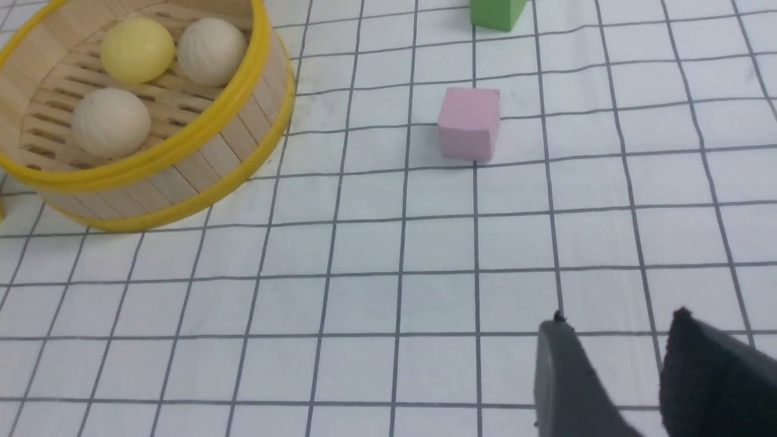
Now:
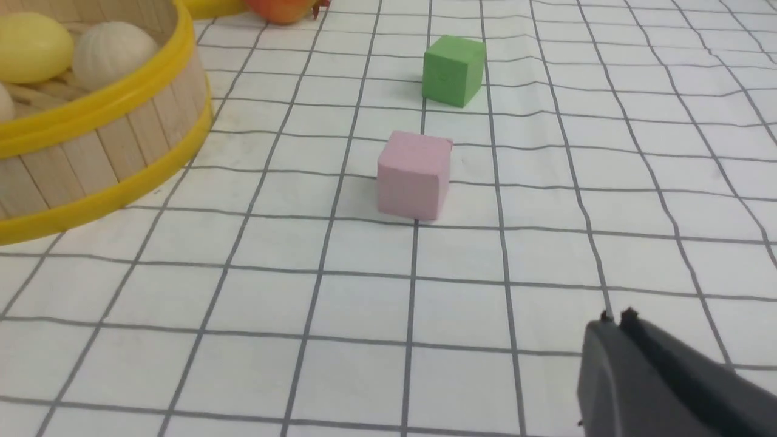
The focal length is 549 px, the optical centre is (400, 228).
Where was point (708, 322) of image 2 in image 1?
[719, 228]
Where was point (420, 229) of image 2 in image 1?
[478, 170]
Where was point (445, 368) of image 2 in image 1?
[505, 288]
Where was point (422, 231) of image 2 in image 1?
[480, 172]
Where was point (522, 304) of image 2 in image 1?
[564, 229]
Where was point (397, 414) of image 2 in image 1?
[472, 324]
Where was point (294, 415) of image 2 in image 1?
[401, 330]
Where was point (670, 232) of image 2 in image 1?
[696, 145]
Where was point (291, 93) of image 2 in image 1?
[354, 42]
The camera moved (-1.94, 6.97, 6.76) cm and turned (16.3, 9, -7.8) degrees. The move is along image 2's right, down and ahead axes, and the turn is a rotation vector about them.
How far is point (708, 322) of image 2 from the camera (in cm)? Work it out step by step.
In image 1: (719, 228)
Lens distortion: small
Corrected for the turn = (719, 228) rotated by (-16.3, -9, 7.8) degrees = (612, 420)
Disparity in y = 420 − 322 = 98 px
Pixels from centre = 420 − 228 = 192 px
Depth = (focal length × move down − pixels from centre × move ahead) / disparity = (549 × 6.97 − 192 × 6.76) / 98 = (3826.53 − 1297.92) / 98 = 2528.61 / 98 = 25.8 cm
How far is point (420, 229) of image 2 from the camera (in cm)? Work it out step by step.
In image 1: (478, 170)
Lens distortion: small
Corrected for the turn = (478, 170) rotated by (-16.3, -9, 7.8) degrees = (388, 332)
Disparity in y = 332 − 229 = 103 px
Pixels from centre = 332 − 228 = 104 px
Depth = (focal length × move down − pixels from centre × move ahead) / disparity = (549 × 6.97 − 104 × 6.76) / 103 = (3826.53 − 703.04) / 103 = 3123.49 / 103 = 30.3 cm
